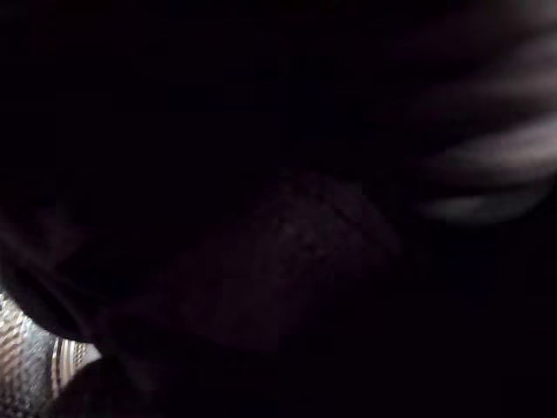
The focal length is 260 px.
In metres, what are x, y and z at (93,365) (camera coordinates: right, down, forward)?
(-0.057, 0.043, 0.077)

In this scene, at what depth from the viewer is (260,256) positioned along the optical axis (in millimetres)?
77

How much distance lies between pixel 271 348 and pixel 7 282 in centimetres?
10.9

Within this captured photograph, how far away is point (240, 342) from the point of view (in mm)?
72

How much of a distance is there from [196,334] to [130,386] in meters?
0.021

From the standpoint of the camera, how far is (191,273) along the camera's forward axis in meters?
0.074

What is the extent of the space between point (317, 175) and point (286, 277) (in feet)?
0.114

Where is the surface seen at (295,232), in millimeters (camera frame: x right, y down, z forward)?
(3, 5, 80)

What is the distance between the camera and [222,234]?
3.04 inches

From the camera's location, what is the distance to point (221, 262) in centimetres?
7.6

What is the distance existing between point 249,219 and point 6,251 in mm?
84

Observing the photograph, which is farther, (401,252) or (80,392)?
(401,252)

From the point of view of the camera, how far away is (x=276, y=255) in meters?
0.077

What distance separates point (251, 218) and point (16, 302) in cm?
10.8

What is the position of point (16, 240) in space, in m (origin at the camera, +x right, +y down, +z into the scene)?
(-0.086, 0.007, 0.082)

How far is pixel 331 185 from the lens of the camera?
0.288 feet

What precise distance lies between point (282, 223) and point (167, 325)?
4.5 centimetres

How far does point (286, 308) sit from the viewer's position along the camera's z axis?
73 millimetres

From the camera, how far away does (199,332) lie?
0.074m

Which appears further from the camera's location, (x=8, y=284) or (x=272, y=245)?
(x=8, y=284)
